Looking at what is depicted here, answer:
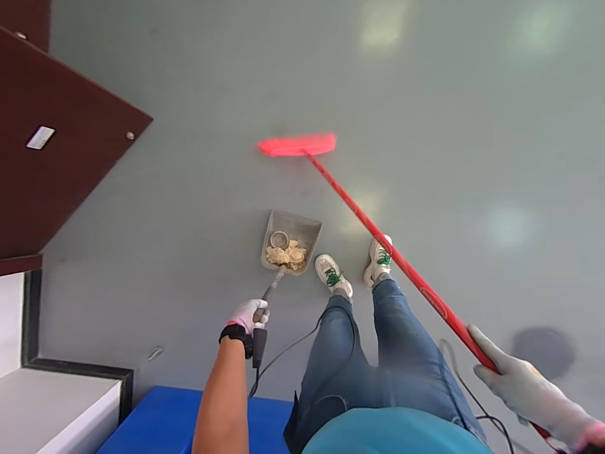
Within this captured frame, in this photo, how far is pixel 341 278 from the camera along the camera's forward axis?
1.14 m

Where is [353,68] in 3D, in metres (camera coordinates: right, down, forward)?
(0.431, -1.349, 2.175)

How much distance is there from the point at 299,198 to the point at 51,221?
115.5 centimetres

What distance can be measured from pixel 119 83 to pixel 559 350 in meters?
2.47

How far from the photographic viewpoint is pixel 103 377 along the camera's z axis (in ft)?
4.04

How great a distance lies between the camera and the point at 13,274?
1.22m

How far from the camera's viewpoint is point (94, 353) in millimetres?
1227

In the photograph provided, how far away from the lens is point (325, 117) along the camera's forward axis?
2.18m

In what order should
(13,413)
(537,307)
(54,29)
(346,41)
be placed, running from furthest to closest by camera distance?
1. (346,41)
2. (537,307)
3. (54,29)
4. (13,413)

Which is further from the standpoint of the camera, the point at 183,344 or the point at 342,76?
the point at 342,76

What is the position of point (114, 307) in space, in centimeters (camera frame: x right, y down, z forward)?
(-95.4, 41.0, 129.4)

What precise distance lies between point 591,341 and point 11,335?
3.07 m

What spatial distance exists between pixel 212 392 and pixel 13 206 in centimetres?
121.1

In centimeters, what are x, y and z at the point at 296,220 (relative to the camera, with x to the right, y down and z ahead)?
(-2.9, -3.3, 122.8)

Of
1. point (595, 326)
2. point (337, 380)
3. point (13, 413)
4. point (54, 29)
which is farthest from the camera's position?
point (595, 326)

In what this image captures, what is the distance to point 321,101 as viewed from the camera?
2.10 m

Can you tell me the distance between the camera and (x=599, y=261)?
1.53 m

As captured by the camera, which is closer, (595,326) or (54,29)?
(54,29)

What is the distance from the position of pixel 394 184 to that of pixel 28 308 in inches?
96.68

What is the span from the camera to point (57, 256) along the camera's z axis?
47.28 inches

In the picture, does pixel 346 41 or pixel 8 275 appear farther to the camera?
pixel 346 41

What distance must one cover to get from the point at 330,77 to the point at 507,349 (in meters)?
2.12

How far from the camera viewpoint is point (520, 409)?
1.115 feet
